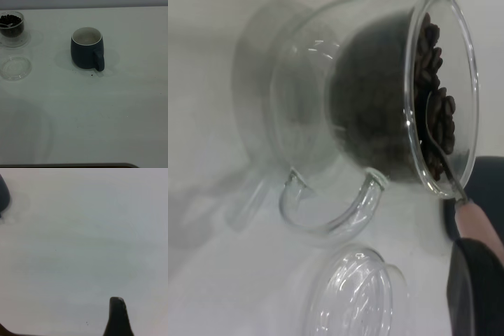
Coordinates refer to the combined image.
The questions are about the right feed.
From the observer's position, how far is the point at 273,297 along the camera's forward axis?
21.4cm

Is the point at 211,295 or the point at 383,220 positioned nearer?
the point at 211,295

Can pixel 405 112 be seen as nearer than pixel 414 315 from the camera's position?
Yes

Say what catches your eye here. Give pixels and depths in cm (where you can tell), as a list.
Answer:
- pink spoon [474, 220]
- coffee beans [440, 112]: 20.4 cm

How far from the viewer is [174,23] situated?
0.550ft

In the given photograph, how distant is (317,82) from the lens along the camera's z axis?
230mm

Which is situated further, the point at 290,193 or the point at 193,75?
the point at 290,193

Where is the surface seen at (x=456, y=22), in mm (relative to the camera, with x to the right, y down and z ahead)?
(56, -68, 203)

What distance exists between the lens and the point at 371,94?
169mm

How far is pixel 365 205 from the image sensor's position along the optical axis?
168mm

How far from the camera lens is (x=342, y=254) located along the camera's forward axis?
0.265m

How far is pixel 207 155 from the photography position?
181 millimetres

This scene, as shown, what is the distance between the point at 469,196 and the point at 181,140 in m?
0.281

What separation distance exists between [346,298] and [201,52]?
0.169 metres

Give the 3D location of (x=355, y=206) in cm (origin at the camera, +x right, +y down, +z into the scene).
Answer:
(0.8, 1.5, 16.7)

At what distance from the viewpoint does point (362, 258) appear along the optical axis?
0.284 metres

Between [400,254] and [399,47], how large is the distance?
0.206 m

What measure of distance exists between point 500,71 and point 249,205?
47.0 cm
